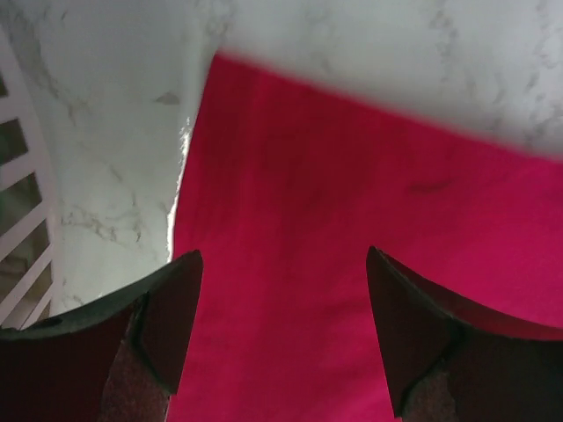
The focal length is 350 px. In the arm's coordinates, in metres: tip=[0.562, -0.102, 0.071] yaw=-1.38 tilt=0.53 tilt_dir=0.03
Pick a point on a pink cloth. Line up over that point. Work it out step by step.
Pink cloth: at (303, 176)
Going straight down, the gripper lands at: (276, 219)
Offset right in the picture ~ 0.015 m
Offset up in the picture ~ 0.025 m
Picture right, in the arm's axes = (cos(yaw), sin(yaw)) = (cos(-1.38), sin(-1.38)) = (0.190, -0.982)
Picture up, in the arm's axes = (-sin(yaw), cos(yaw)) = (0.982, 0.190)
Move = offset right * picture right + offset up * picture up = 0.015 * (0.190, -0.982) + 0.025 * (0.982, 0.190) = (0.027, -0.010) m
Goal = tip + move = (0.562, -0.102) + (0.027, -0.010) = (0.589, -0.112) m
Length of the move = sqrt(0.027**2 + (-0.010)**2) = 0.029 m
Lined up before moving (within 0.02 m)? 0.029 >= 0.02, so no
